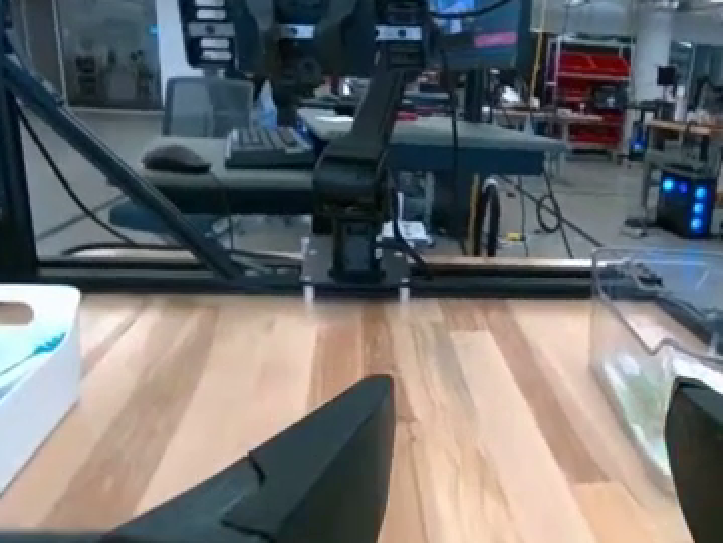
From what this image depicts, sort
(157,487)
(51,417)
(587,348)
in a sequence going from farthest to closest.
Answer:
(587,348)
(51,417)
(157,487)

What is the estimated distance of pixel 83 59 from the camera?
4.95 meters

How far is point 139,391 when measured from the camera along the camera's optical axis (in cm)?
53.5

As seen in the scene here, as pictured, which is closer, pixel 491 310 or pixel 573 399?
pixel 573 399

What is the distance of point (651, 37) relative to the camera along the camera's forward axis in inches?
191.74

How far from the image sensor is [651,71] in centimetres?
492.4

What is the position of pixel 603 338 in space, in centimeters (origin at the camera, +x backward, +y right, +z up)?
(-58.2, 22.6, -6.3)

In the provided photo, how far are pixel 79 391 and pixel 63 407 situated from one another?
3.1 cm

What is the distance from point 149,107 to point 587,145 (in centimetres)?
332.5

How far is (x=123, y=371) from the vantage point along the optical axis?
57.1cm

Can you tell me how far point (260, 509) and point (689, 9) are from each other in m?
5.73

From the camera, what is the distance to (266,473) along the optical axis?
0.239ft

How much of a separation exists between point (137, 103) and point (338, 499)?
17.501ft

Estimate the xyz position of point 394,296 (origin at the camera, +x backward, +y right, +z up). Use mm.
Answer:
(-758, 41, -29)

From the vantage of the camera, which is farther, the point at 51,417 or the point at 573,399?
the point at 573,399

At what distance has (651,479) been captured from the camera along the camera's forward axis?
408 millimetres

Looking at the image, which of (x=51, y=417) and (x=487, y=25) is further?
(x=487, y=25)

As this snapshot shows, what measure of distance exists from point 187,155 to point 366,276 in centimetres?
53.6

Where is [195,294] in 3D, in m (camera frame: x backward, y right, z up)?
(-0.757, -0.178, -0.026)

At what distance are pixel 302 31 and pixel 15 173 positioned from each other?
0.39 meters

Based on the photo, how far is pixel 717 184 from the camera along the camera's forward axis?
4548 mm

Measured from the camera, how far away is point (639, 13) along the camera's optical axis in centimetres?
484.6

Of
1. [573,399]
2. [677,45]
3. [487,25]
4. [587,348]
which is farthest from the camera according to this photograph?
[677,45]
